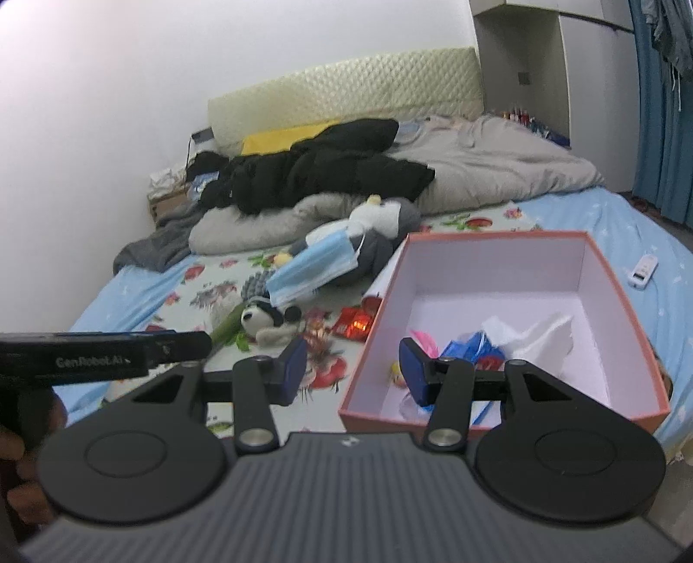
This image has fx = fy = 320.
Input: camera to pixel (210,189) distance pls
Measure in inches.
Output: 44.8 in
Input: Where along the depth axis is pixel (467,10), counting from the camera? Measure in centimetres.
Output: 152.8 cm
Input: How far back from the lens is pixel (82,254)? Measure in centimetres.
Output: 122.2 cm
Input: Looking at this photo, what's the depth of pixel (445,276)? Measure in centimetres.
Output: 53.1 cm
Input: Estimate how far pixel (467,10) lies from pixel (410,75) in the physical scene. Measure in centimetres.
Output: 68.9 cm
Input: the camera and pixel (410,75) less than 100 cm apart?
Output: nope
